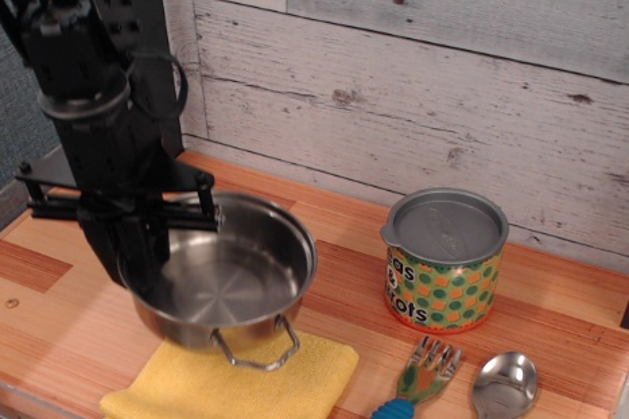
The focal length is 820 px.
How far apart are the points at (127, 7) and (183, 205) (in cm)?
9.3
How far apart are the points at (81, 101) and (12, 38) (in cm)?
3.6
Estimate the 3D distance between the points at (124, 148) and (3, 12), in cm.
7.5
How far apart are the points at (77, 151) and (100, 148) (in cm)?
1.2
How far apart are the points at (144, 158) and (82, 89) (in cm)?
5.3
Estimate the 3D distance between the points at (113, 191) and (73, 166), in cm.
2.2
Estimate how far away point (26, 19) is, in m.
0.35
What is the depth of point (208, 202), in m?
0.39
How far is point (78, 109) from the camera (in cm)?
35.3
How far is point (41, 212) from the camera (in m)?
0.42
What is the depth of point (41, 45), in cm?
33.9
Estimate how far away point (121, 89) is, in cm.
36.1
